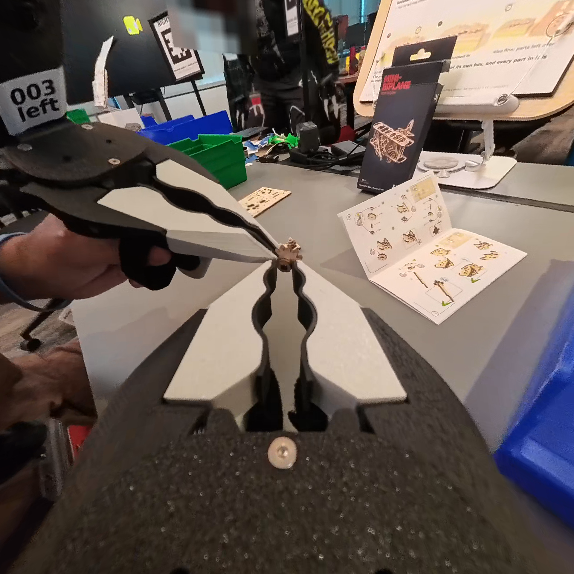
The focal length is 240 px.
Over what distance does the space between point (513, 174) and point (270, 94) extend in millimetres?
1293

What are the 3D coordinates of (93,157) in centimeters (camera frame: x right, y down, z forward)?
(-11.5, -7.7, 14.2)

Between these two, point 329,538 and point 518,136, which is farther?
point 518,136

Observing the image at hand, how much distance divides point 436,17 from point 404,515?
1.982 ft

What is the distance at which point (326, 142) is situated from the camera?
64.96 inches

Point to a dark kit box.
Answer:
(400, 124)

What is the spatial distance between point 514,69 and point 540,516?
1.569 feet

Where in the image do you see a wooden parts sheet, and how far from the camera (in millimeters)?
(264, 200), 524 millimeters

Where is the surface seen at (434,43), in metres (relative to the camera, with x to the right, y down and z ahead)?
(0.211, -0.349, 0.344)

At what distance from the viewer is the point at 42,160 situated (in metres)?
0.130

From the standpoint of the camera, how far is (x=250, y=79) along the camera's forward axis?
1288 millimetres

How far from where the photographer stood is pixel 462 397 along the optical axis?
18.6cm

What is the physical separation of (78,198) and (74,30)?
158.98 inches

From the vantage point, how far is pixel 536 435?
162mm

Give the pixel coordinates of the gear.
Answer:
(292, 247)

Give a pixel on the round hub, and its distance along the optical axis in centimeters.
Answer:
[284,264], 15.0 centimeters

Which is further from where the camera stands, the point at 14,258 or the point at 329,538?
the point at 14,258

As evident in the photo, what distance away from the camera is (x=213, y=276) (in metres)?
0.357

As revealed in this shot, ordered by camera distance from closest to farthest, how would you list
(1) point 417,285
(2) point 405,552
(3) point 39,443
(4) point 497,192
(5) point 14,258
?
(2) point 405,552 < (5) point 14,258 < (3) point 39,443 < (1) point 417,285 < (4) point 497,192

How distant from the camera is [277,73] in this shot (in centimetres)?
122.5

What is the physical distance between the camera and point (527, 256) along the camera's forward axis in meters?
0.284
